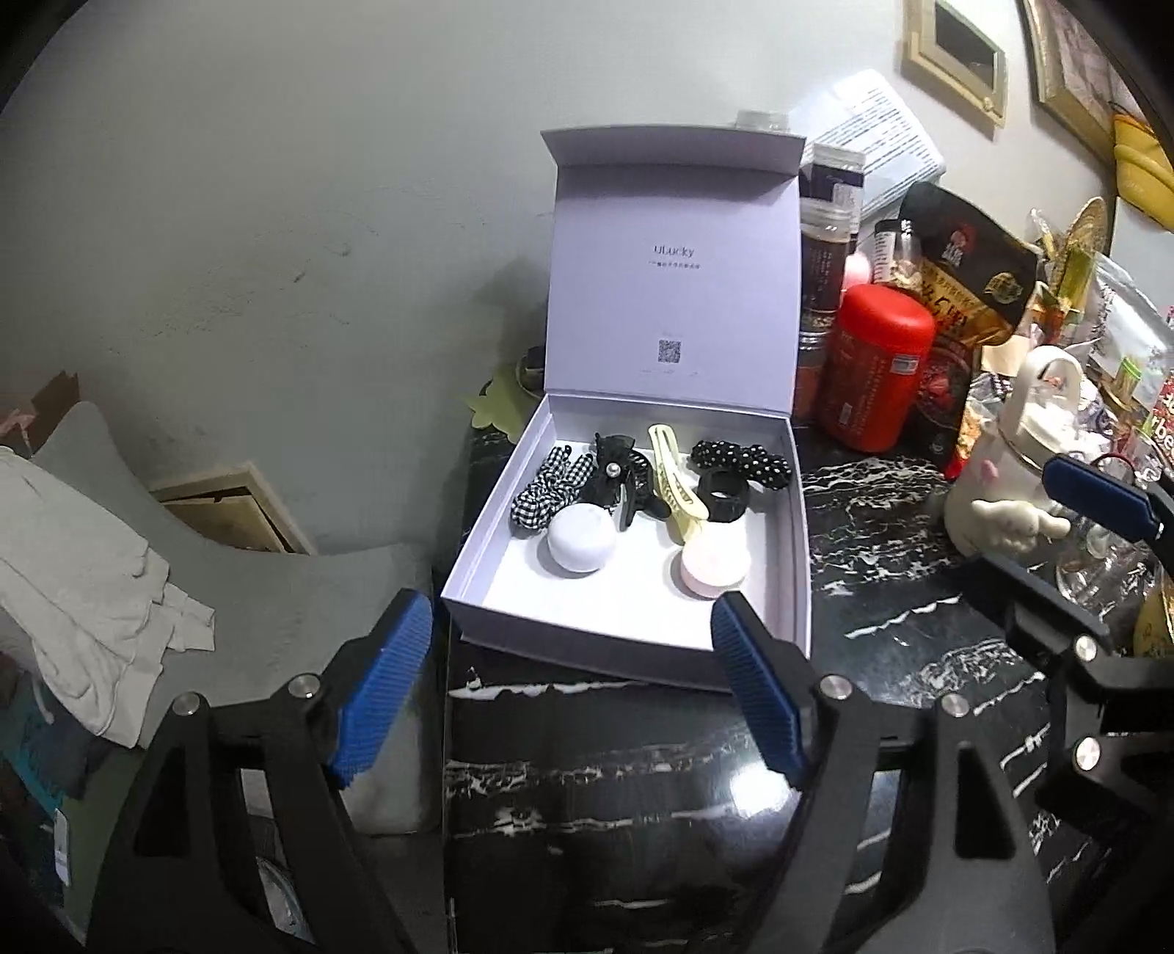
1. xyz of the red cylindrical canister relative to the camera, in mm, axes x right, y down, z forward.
278, -93, 338
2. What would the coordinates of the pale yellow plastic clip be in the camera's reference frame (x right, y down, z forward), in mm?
85, 7, 369
